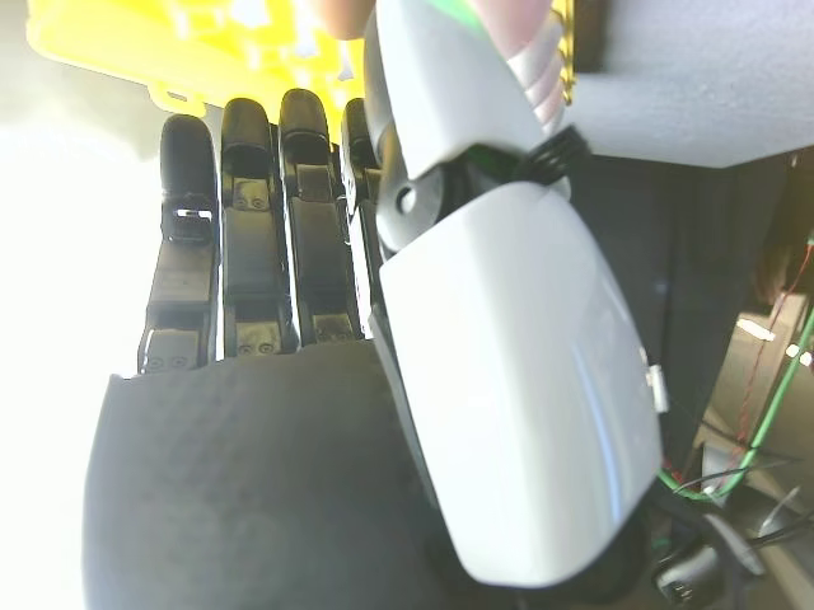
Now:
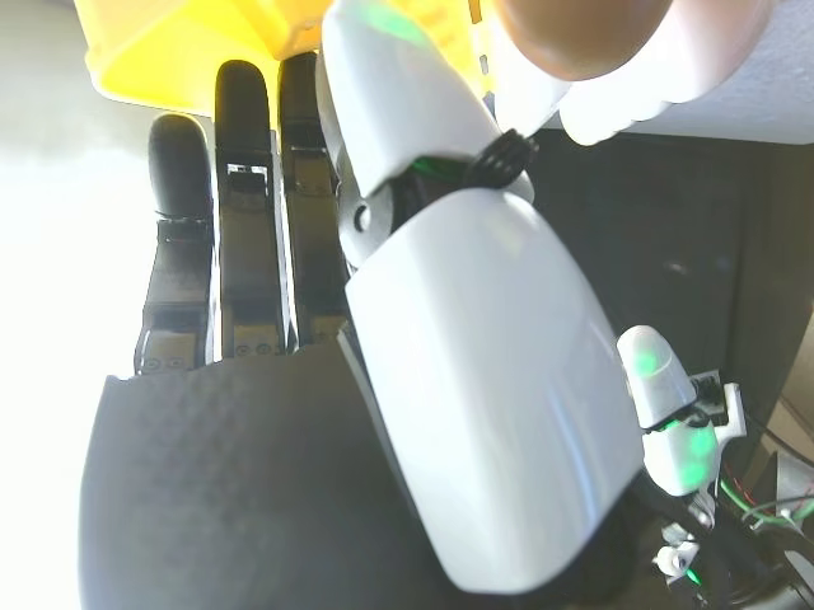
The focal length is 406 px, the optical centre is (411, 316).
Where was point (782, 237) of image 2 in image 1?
[708, 255]
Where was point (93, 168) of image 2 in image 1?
[50, 133]
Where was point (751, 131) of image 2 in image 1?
[676, 153]
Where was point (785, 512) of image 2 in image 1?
[709, 489]
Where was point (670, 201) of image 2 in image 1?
[610, 218]
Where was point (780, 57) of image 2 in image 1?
[686, 74]
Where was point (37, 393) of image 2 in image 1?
out of view
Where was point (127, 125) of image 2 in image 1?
[89, 95]
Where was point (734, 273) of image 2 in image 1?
[667, 287]
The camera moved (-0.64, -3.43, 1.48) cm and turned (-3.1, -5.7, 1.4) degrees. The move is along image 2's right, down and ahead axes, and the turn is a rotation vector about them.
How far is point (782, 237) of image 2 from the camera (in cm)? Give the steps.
Match in image 1: (708, 255)
Lens distortion: too large to triangulate
Estimated depth ≈ 69.7 cm
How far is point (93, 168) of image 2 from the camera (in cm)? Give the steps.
Match in image 1: (50, 133)
Lens distortion: too large to triangulate
Estimated depth ≈ 27.4 cm
